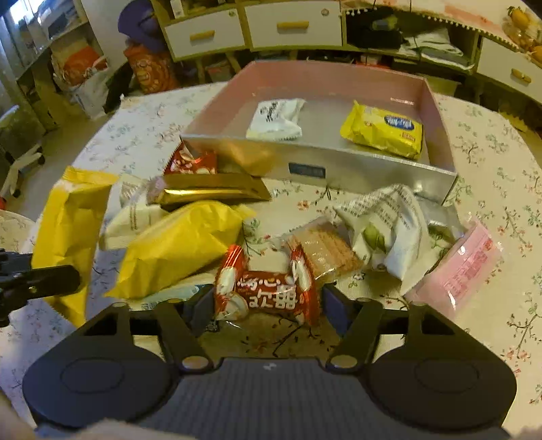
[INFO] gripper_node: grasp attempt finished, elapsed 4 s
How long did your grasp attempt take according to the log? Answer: The grasp attempt took 4 s.
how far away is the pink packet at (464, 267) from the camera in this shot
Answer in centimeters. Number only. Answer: 13.1
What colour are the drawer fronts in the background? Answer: White or cream
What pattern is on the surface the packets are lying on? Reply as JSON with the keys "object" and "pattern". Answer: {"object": "tabletop", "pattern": "floral"}
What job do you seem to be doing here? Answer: Sorting snack packets into a box
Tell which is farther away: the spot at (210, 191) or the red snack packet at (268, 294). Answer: spot at (210, 191)
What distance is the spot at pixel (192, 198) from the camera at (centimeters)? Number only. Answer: 19.3
